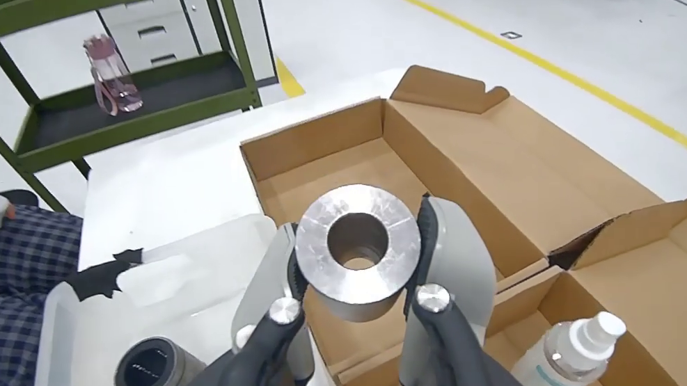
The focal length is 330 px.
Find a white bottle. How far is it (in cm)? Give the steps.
Pixel: (572, 354)
Opposite edges: (549, 329), (597, 378)
Apparent size = sqrt((597 - 549)**2 + (378 - 329)**2) = 69 px
Real size ~ 4.1 cm
Distance = focal length * real size / apparent size = 330 * 4.1 / 69 = 19.6 cm
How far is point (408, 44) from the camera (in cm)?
219.7
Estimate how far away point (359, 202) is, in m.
0.11
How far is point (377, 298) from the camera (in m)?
0.10
